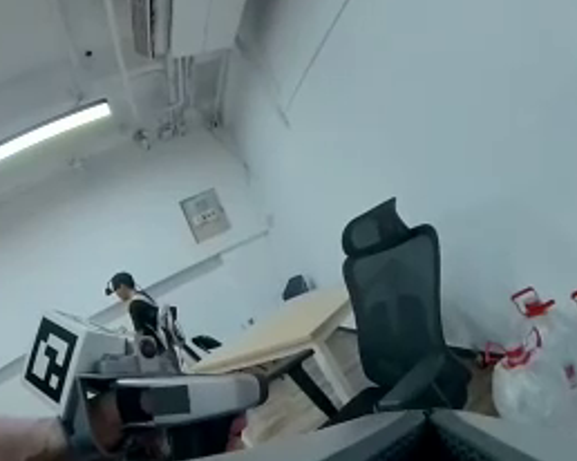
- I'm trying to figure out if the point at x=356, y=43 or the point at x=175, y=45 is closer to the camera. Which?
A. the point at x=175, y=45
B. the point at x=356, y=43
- B
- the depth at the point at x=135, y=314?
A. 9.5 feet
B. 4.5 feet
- A
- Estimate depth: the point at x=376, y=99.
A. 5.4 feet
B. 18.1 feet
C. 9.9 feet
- A
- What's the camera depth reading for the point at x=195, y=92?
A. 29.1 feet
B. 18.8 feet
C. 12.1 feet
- C
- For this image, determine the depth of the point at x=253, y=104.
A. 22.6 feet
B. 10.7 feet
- B
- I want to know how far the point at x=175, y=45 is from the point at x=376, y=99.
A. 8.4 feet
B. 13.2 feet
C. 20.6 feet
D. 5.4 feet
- D
